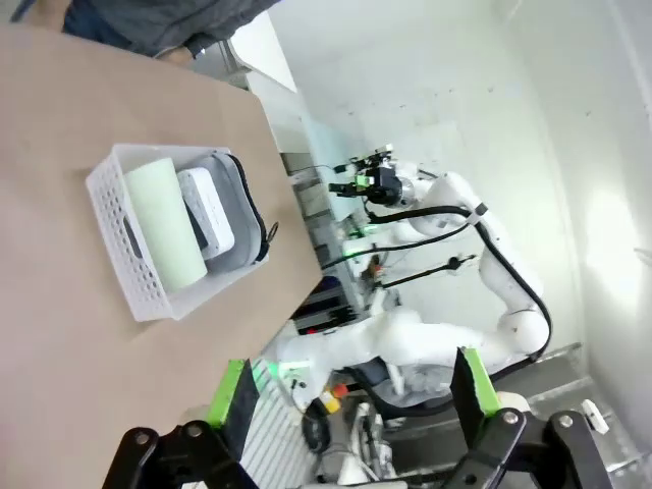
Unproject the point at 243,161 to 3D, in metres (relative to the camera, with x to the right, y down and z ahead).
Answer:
(-0.190, -0.206, 0.824)

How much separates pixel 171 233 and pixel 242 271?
14.2cm

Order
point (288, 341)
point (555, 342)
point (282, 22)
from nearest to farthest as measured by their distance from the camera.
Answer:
point (288, 341) < point (282, 22) < point (555, 342)

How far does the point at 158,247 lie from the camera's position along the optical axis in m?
0.44

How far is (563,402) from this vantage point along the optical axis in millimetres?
3189

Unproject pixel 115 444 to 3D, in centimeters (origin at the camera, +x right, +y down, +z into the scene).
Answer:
(-22.9, 21.0, 31.6)

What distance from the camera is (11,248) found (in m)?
0.27

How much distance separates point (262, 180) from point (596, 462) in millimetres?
889

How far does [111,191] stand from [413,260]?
3449 millimetres

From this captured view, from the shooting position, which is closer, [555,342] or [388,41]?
[388,41]

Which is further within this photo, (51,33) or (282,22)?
(282,22)

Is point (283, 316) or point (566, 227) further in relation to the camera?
point (566, 227)

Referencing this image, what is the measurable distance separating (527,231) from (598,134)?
1.37 m

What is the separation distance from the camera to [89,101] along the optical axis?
412 mm

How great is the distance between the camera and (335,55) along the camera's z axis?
330.4 centimetres

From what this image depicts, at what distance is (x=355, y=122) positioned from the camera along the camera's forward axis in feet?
11.32

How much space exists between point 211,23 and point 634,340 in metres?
3.36

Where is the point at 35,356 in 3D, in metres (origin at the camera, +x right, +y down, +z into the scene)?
(-0.278, 0.101, 0.264)

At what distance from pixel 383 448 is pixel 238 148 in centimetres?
113.5

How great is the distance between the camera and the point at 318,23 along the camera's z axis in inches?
108.86

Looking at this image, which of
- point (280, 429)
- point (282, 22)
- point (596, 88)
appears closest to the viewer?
point (280, 429)

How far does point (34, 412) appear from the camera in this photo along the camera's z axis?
0.788ft

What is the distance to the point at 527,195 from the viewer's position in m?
3.19
